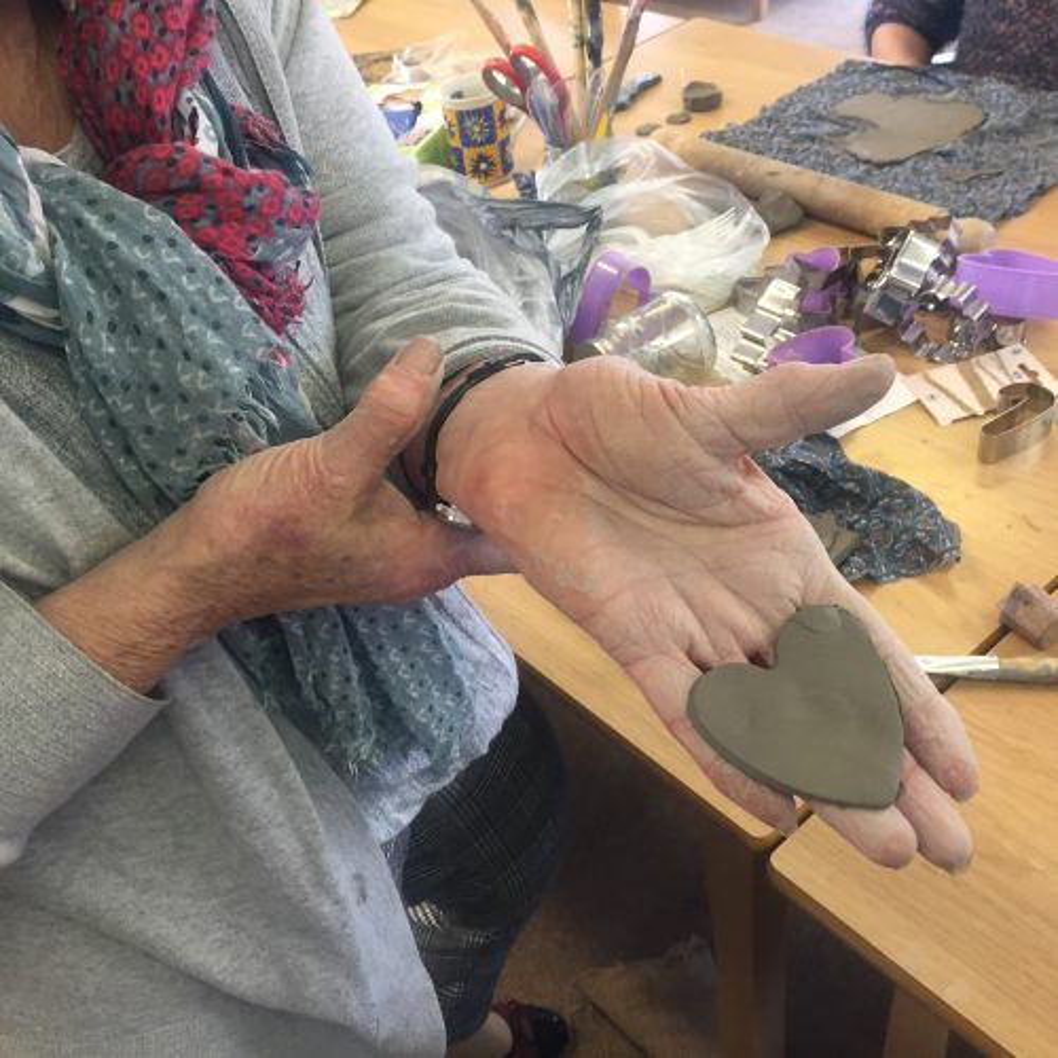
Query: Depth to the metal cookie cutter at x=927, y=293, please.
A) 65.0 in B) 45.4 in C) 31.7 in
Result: C
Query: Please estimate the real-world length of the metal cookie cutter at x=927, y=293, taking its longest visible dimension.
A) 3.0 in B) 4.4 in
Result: A
